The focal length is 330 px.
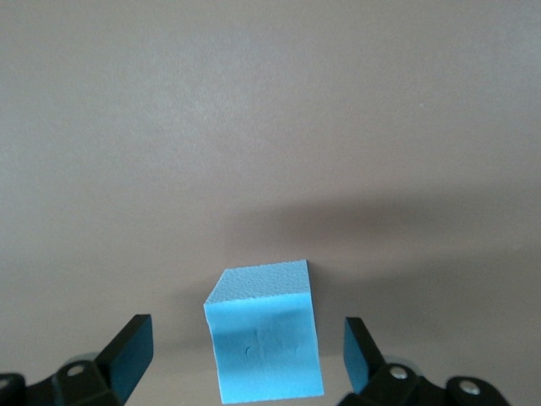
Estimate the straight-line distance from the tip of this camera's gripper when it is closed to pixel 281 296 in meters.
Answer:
0.020

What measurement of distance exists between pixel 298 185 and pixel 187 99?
0.316 feet

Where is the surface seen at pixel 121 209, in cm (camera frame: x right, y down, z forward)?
(-10.9, 0.4, 23.6)

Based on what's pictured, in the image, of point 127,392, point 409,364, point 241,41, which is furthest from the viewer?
point 409,364

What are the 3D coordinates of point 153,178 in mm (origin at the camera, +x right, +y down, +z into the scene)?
(-84, -18, 231)

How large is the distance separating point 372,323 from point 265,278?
9.2cm

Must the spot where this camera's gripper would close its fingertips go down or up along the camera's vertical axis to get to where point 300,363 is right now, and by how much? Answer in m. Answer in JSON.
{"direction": "down", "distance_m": 0.023}

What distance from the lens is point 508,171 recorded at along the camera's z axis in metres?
0.216

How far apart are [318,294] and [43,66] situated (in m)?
0.251

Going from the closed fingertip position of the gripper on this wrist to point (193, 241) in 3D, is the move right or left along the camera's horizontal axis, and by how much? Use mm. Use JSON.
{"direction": "left", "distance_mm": 46}

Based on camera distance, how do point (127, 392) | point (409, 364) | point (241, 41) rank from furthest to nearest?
point (409, 364) > point (241, 41) > point (127, 392)

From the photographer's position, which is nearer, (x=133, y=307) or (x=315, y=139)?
(x=315, y=139)

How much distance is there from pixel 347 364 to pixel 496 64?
0.674ft

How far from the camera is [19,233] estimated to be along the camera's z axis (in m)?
0.243

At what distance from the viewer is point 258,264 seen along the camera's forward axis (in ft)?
0.768

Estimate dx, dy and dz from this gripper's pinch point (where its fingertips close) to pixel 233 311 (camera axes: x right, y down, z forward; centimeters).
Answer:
(-0.9, -0.4, 0.6)

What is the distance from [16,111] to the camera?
0.231 m

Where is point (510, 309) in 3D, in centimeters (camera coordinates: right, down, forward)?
(16.7, 7.4, 22.7)

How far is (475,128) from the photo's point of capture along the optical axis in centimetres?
21.3

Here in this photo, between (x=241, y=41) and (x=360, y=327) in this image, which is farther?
(x=241, y=41)

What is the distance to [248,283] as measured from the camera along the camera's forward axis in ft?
0.644

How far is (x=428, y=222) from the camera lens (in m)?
0.223

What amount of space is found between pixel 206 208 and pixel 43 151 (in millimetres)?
126

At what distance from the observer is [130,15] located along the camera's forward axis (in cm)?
21.8

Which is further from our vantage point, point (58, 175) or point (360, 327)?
point (58, 175)

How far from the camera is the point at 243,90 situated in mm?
220

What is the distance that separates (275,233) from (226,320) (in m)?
0.077
